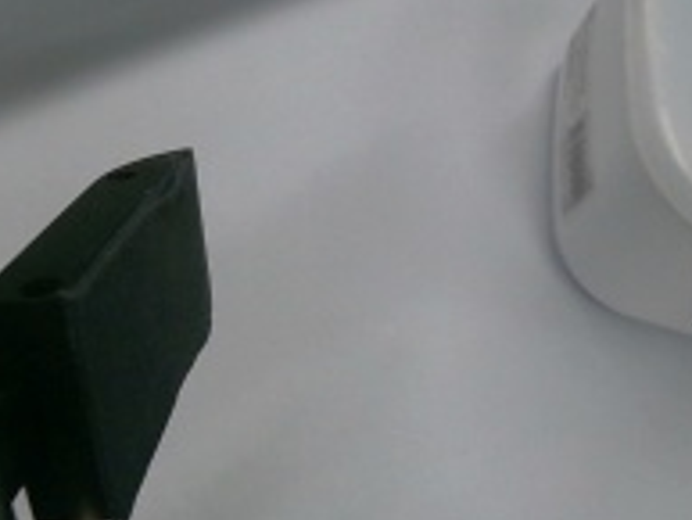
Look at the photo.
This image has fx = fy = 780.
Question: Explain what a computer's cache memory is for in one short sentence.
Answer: Cache memory keeps frequently used data close to the processor so it can be reached quickly.

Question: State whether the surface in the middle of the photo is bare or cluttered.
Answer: Bare

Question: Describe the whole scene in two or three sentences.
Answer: A dark gripper finger reaches in from the left over a plain, pale grey surface. At the right edge, part of a white object with rounded corners is visible, with a blurry dark marking on its side. The image is soft and slightly out of focus.

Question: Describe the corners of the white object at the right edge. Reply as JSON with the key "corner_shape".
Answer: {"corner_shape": "rounded"}

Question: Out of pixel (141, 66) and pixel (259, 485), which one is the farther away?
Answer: pixel (141, 66)

